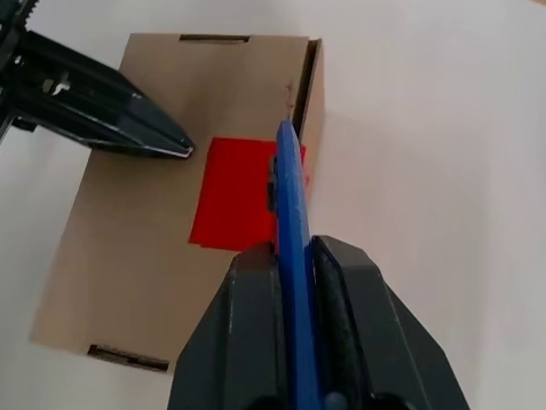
The cutter seen at (291, 199) to point (221, 230), how far? (Unit: mm) A rough figure will do.

75mm

is point (183, 70) behind point (100, 352) depth-wise
Return a boolean.

True

Depth estimate for the cutter seen at (291, 199), please. (Unit: mm) A rough figure will do.

96mm

Distance, point (100, 352) to point (258, 113)? (Unit: mm) A rough figure will do.

107mm

How far into the scene is point (258, 113), counting from the camera? (Unit: mm) A rough figure will do.

179mm

